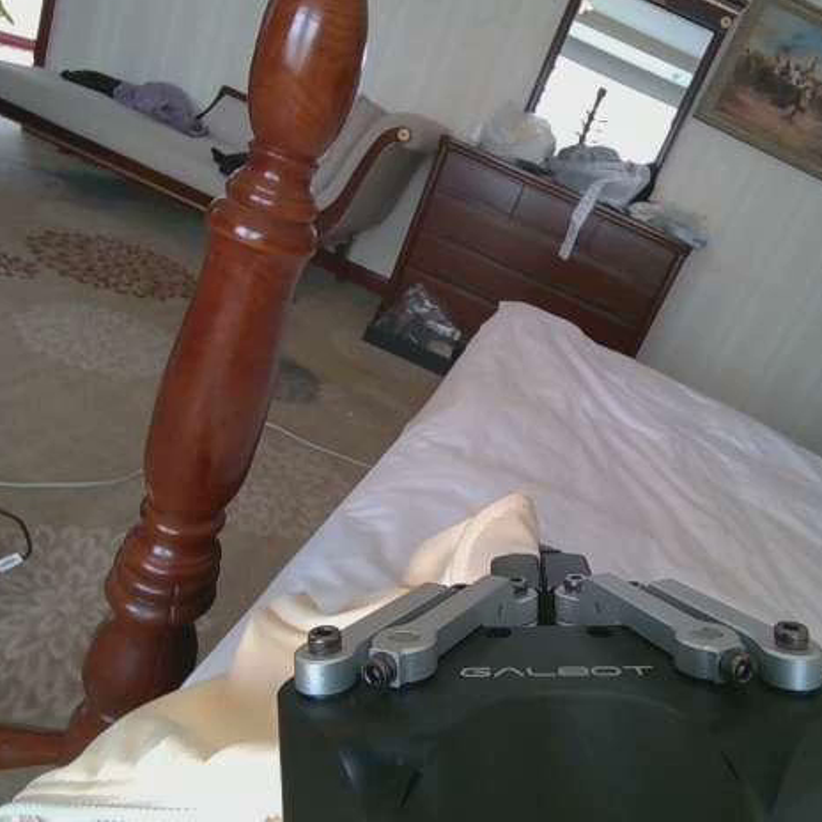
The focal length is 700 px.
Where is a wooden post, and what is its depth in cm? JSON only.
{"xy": [213, 404], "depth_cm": 60.3}
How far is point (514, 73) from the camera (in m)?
3.282
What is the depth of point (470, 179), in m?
2.998
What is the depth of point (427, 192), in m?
3.043
